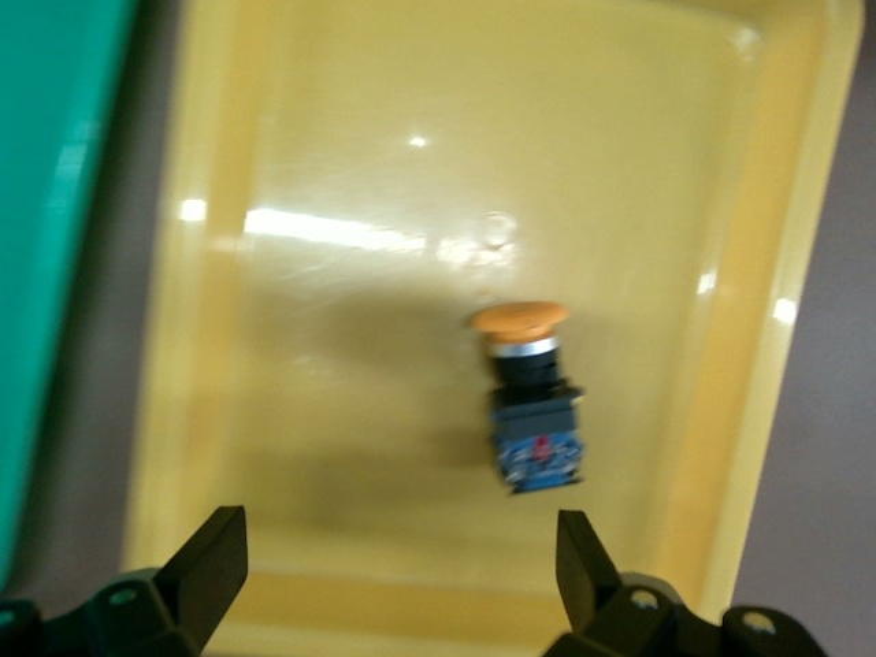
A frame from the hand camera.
1. Judging by the photo, is the button @ (527, 397) more to the left or more to the right than the tray @ (342, 164)?
Options: right | left
right
2. Should the gripper go up or down in the frame to approach the button @ (527, 397)?
Options: down | up
up
3. Is advancing the gripper 1 in too little to take its fingertips up to the button @ (527, 397)?
Options: No | Yes
Yes
4. For moving the tray @ (342, 164) to the button @ (527, 397), state the direction in the image: up or down.
Options: down | up
down
